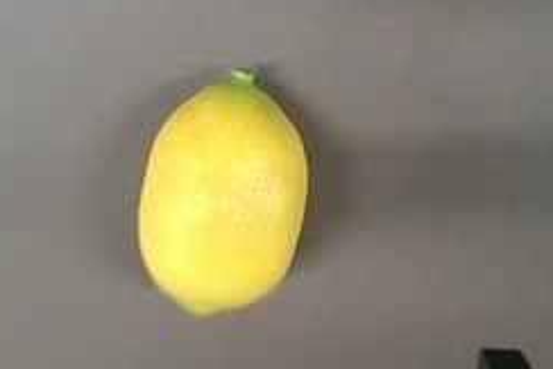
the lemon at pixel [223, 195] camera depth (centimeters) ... 31
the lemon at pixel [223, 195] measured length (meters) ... 0.09
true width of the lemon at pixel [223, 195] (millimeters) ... 62
